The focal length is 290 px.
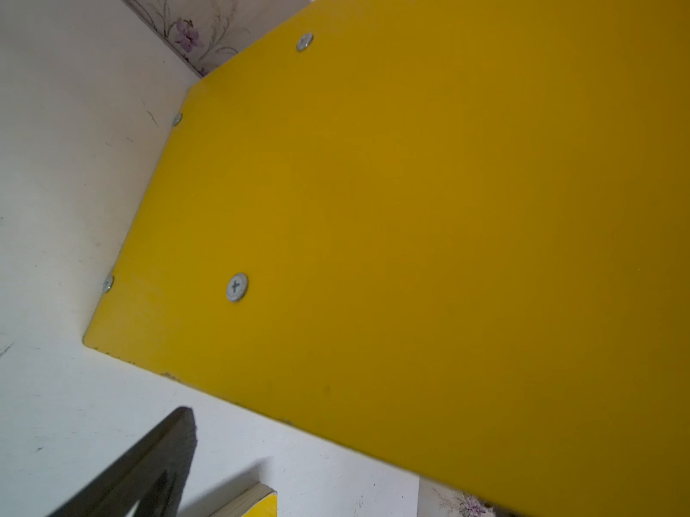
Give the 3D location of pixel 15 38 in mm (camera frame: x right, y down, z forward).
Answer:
(-187, -116, 158)

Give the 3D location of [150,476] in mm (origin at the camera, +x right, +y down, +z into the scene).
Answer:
(-49, 51, 72)

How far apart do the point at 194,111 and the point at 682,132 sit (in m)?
0.250

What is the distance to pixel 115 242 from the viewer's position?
19.5cm

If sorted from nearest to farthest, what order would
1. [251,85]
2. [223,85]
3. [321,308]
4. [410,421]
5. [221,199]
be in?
1. [410,421]
2. [321,308]
3. [221,199]
4. [251,85]
5. [223,85]

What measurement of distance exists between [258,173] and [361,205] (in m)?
0.065

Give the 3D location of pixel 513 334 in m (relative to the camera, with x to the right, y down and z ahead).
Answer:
(0.035, 0.015, 0.061)

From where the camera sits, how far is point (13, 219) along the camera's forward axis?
15.5 cm

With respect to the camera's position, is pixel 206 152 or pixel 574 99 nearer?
pixel 574 99

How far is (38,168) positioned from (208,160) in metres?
0.098

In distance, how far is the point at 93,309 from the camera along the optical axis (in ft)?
0.602

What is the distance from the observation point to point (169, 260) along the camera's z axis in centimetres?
15.3

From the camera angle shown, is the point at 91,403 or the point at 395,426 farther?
the point at 91,403

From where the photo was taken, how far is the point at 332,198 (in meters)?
0.104

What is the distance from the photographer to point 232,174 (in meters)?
0.149

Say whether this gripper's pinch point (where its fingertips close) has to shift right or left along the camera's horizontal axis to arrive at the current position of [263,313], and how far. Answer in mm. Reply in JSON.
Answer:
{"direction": "left", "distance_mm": 26}

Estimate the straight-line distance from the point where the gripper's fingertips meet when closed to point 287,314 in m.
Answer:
0.036

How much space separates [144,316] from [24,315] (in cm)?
7.6

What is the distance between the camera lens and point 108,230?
0.191 m

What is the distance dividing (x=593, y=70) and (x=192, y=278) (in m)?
0.156

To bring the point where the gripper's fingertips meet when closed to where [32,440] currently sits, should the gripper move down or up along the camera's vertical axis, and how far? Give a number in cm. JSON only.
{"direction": "down", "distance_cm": 4.6}

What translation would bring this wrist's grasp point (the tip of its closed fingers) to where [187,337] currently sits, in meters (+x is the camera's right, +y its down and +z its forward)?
(-0.063, -0.019, 0.026)

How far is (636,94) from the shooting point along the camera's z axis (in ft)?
0.214

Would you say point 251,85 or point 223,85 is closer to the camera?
point 251,85

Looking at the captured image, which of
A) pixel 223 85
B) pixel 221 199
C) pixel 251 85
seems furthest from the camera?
pixel 223 85

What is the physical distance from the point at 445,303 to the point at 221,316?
0.282 ft

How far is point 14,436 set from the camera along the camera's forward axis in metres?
0.154
